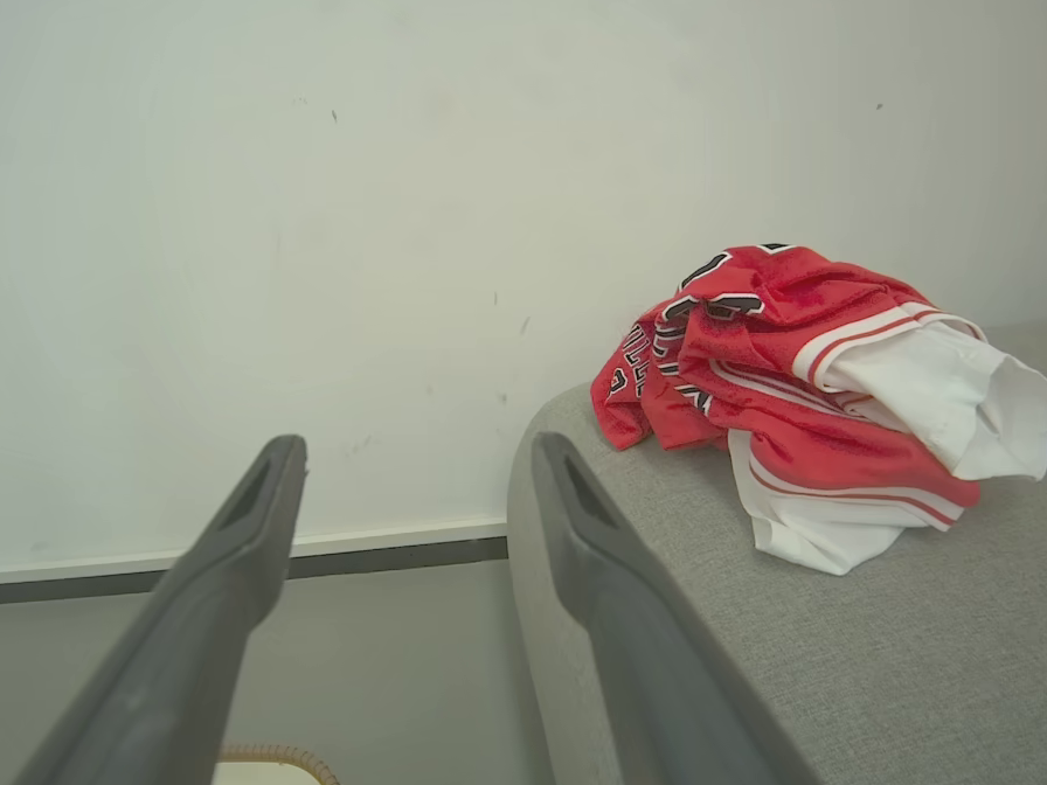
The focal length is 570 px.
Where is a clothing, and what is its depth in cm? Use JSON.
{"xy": [802, 369], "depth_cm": 30.8}
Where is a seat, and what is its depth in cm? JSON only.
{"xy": [919, 650], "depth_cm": 24.5}
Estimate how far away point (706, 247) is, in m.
0.639
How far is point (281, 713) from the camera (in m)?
0.660
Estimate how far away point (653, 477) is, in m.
0.398
